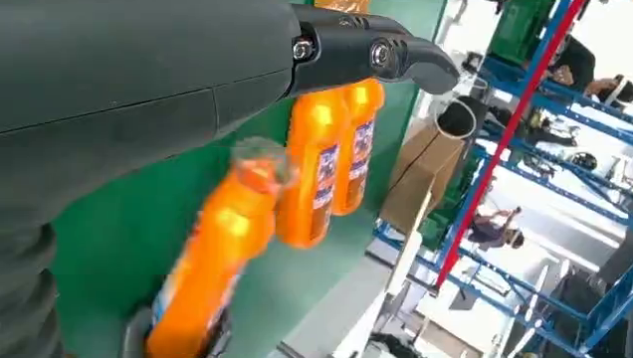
[request] From the surface at column 175, row 325, how far is the surface at column 192, row 283, in cm?
[reply] 5.0
[request] what is distance of the surface at column 125, row 337 to the camera
Answer in cm.
[reply] 46.3
[request] Report the depth value at the surface at column 127, row 336. Answer in cm.
[reply] 46.0
[request] Report the depth value at the surface at column 178, row 323. Answer in cm.
[reply] 44.6
[request] Is the surface at column 192, row 283 nearer than 23 cm to the camera or not? True or false?
[reply] false
[request] What depth does the camera see the surface at column 175, row 325 at, in cm?
[reply] 44.7
